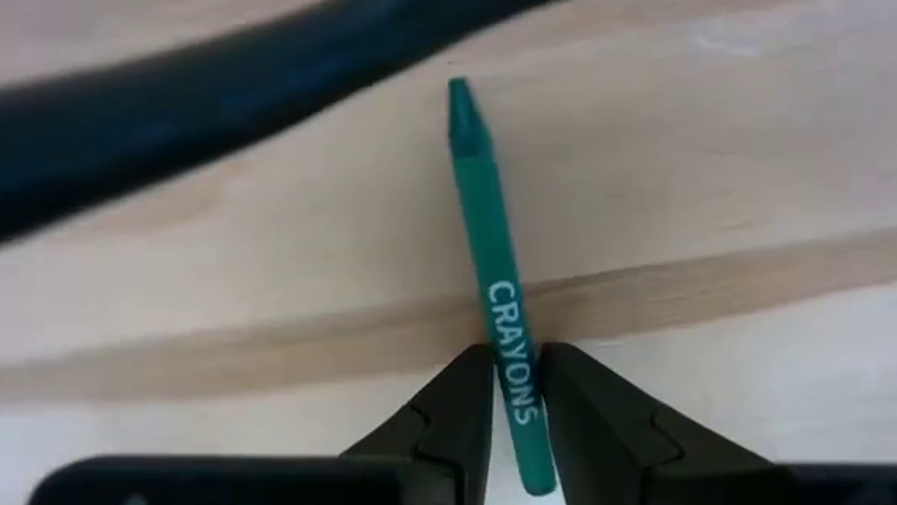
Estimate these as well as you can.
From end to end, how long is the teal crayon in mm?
Around 82 mm
